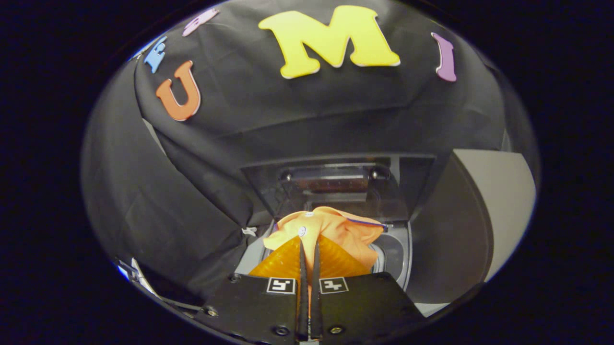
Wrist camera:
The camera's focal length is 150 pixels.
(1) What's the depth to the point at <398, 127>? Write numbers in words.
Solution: four hundred eighty-nine millimetres
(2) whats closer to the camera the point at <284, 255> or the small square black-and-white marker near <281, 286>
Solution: the small square black-and-white marker near <281, 286>
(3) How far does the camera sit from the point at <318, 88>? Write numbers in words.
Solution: four hundred nine millimetres
